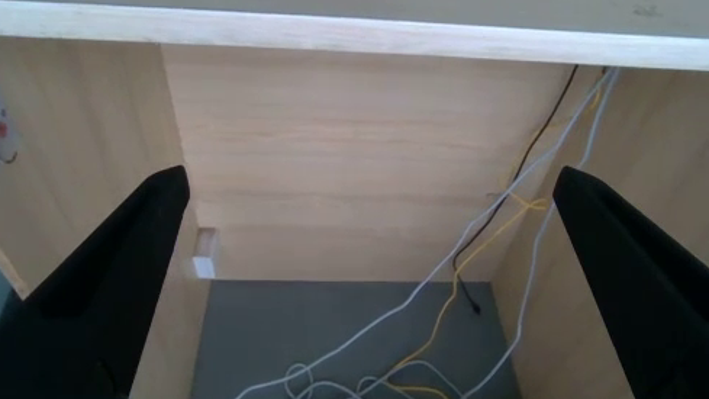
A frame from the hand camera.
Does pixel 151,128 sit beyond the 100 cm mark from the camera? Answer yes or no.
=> no
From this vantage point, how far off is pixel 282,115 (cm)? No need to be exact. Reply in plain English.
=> Looks like 94 cm.
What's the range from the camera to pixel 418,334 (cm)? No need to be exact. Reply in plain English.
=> The depth is 127 cm.
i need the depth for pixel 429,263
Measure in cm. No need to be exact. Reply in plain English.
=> Its depth is about 131 cm.
